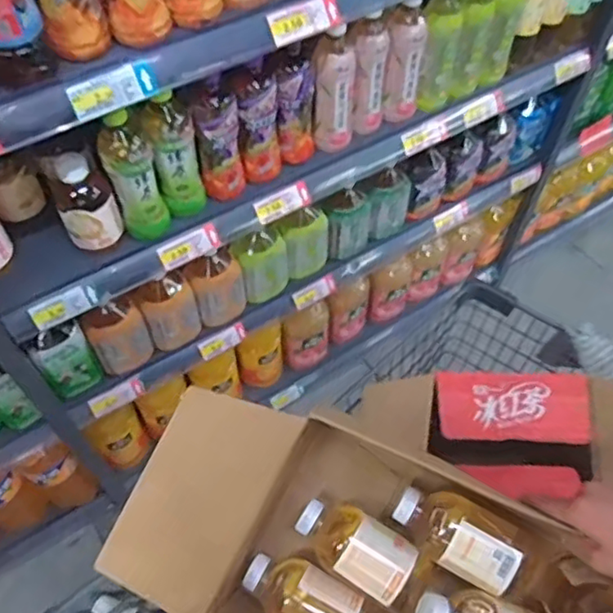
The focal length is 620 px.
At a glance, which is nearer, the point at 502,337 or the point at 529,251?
the point at 502,337

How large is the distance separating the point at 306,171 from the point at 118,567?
656mm

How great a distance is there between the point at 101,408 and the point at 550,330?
2.553 feet

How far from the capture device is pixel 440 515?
671mm

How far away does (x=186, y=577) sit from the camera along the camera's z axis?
1.954 feet

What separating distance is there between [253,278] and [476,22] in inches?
22.00

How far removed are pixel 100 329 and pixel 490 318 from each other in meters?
0.65

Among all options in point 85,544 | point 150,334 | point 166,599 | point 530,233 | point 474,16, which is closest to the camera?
point 166,599

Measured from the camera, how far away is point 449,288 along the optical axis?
5.356 feet

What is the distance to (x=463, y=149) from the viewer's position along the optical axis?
1245mm

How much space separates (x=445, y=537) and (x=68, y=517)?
110.8 cm

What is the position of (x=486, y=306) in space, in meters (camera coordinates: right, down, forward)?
(0.294, 0.001, 1.012)

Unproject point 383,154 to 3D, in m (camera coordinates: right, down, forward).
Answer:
(0.133, -0.263, 1.070)

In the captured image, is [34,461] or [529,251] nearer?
[34,461]

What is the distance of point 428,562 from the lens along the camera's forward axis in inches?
27.54

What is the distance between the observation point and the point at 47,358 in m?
0.98

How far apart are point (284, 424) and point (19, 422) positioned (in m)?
0.65

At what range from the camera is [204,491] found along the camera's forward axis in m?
0.61

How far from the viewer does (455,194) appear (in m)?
1.31

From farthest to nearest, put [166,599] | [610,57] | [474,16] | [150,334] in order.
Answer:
[610,57] > [150,334] > [474,16] > [166,599]

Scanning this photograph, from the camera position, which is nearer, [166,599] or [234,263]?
[166,599]

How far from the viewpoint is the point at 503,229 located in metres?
1.57

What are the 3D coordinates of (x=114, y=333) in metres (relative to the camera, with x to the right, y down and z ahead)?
(-0.324, 0.045, 1.049)
